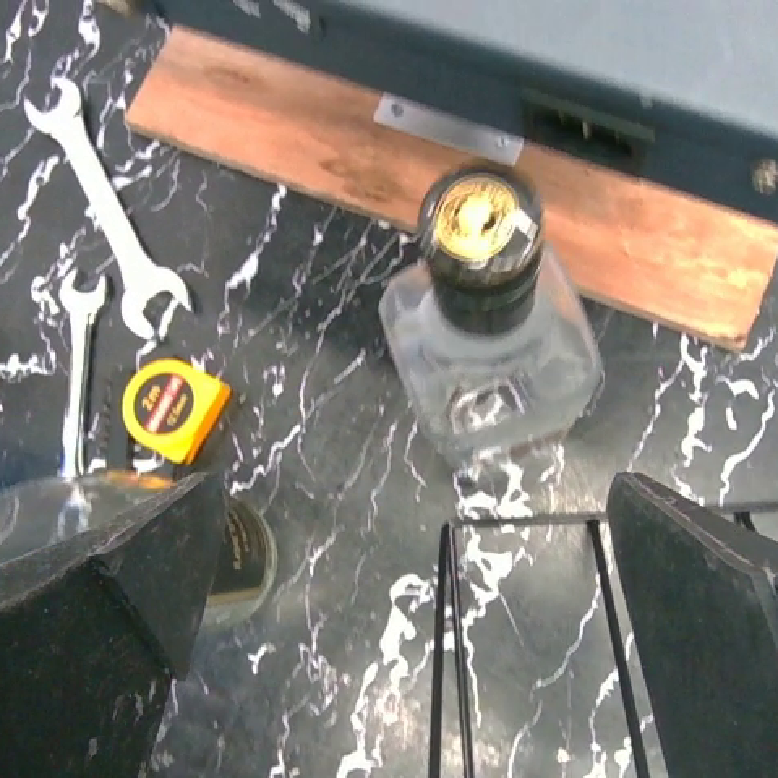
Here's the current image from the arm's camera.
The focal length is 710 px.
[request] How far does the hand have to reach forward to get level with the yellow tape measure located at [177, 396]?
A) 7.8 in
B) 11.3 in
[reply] A)
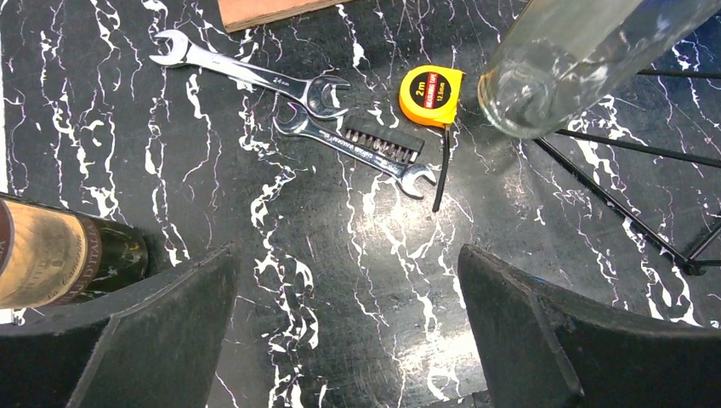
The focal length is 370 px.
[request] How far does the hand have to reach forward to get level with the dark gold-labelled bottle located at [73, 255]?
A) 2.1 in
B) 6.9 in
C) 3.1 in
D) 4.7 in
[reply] A)
